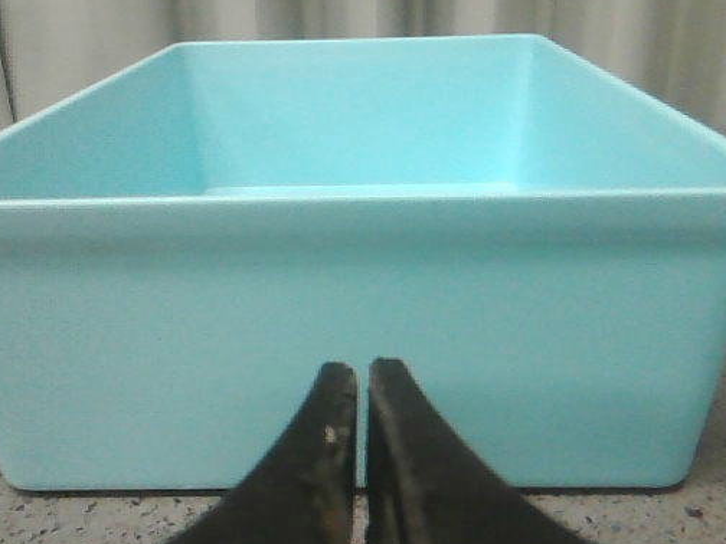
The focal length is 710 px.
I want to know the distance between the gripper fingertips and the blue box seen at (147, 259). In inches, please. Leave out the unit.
3.7
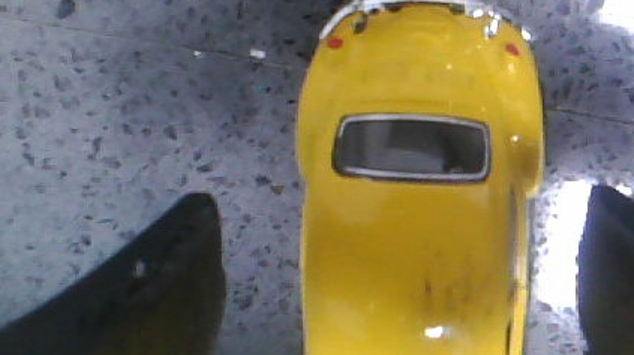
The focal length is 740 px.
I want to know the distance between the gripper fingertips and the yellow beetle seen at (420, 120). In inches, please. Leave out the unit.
1.0
